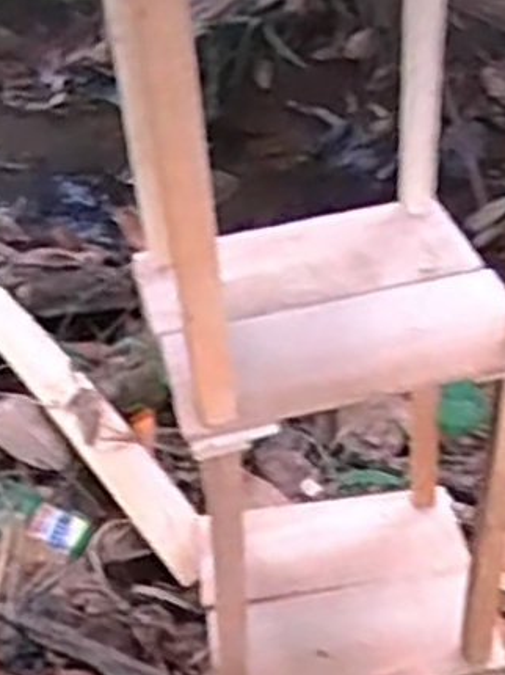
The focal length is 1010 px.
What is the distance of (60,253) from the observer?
1561 millimetres

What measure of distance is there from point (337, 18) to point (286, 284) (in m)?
1.687

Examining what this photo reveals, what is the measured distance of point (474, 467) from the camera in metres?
1.097

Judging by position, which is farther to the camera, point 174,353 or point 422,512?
point 422,512

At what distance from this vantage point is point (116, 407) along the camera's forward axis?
44.01 inches

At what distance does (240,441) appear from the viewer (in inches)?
24.71

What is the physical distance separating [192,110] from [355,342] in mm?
233

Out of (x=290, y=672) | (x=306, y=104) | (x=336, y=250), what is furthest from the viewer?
(x=306, y=104)

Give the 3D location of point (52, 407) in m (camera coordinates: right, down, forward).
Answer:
(-0.206, 0.072, 1.060)

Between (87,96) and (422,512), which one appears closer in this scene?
(422,512)

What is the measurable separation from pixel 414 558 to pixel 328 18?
1.638 metres

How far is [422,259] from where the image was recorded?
2.438ft

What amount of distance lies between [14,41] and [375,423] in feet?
6.613

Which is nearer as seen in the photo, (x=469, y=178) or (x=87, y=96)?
(x=469, y=178)

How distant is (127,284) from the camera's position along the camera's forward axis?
139.7 cm

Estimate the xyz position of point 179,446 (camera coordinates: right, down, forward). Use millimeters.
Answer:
(-77, 115, 1076)

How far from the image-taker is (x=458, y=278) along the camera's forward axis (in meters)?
0.716

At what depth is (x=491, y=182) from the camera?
2027 millimetres

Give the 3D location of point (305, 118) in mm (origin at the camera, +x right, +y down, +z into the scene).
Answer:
(120, -498, 2287)

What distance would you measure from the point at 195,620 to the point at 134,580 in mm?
80

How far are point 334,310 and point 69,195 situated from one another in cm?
150.9

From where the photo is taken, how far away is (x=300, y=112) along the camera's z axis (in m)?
2.305

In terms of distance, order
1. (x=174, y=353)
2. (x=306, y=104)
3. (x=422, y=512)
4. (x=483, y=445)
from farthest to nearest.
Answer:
(x=306, y=104) → (x=483, y=445) → (x=422, y=512) → (x=174, y=353)
